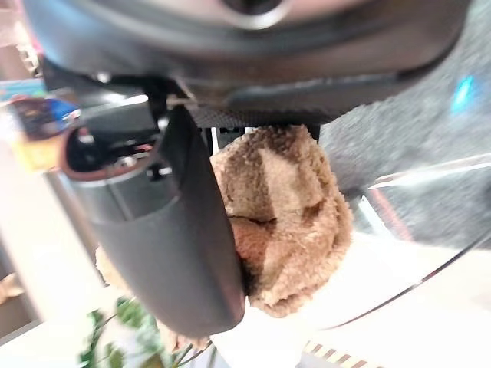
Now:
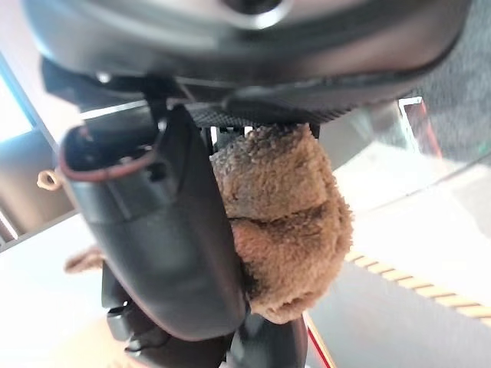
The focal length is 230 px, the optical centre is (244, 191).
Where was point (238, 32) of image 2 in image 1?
on the gripper
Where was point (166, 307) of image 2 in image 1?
on the gripper
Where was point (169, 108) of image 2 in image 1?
on the gripper
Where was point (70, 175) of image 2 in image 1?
on the gripper
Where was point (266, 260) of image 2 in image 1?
moved
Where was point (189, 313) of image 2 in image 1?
moved
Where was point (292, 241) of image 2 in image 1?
moved
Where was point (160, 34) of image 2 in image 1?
on the gripper
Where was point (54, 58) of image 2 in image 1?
on the gripper
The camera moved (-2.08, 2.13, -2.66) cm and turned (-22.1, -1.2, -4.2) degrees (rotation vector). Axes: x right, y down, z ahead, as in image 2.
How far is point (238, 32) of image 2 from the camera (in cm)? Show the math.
In image 1: it moves with the camera, so can't triangulate
Estimated depth ≈ 3.9 cm
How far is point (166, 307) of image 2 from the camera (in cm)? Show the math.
In image 1: it moves with the camera, so can't triangulate
Estimated depth ≈ 7.3 cm
